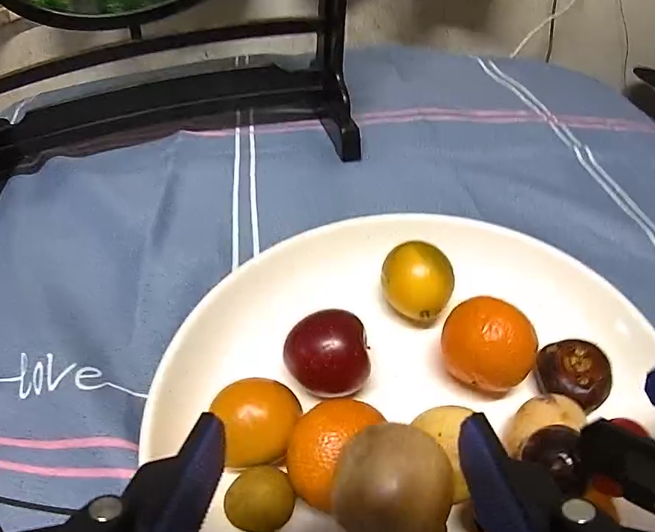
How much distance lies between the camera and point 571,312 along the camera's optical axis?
0.23 meters

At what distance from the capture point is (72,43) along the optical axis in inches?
33.87

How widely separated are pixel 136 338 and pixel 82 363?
36mm

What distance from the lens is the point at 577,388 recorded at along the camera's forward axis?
0.618 feet

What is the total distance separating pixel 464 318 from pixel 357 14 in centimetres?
96.8

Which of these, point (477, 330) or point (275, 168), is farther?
point (275, 168)

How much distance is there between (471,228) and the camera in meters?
0.26

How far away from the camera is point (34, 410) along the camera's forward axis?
198 mm

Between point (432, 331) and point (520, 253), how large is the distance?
0.237 ft

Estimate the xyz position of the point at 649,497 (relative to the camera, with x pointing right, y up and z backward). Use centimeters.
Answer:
(8.7, -6.1, -9.0)

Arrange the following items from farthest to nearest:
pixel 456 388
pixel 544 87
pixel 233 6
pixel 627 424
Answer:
1. pixel 233 6
2. pixel 544 87
3. pixel 456 388
4. pixel 627 424

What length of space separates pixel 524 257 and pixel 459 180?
120 millimetres

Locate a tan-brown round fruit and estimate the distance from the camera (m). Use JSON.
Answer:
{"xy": [393, 489], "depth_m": 0.118}

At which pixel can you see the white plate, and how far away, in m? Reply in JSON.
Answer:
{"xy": [221, 321], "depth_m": 0.215}

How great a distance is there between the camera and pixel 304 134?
1.376 ft

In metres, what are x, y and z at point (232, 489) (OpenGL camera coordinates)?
(-0.036, -0.084, -0.157)

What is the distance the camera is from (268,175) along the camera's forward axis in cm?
36.5

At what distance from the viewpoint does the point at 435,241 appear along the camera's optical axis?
10.35 inches

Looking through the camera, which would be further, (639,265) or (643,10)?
(643,10)
